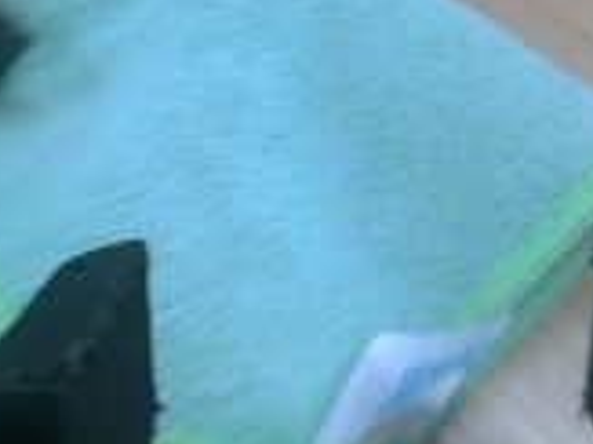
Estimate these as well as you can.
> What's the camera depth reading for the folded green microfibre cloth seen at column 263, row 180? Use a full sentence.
The folded green microfibre cloth seen at column 263, row 180 sits 0.156m from the camera.
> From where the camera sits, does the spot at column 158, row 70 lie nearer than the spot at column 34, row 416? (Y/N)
N.
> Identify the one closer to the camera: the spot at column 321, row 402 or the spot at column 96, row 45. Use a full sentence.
Comparing the spot at column 321, row 402 with the spot at column 96, row 45, the nearer to the camera is the spot at column 321, row 402.
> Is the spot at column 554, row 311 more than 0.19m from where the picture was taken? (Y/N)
N.
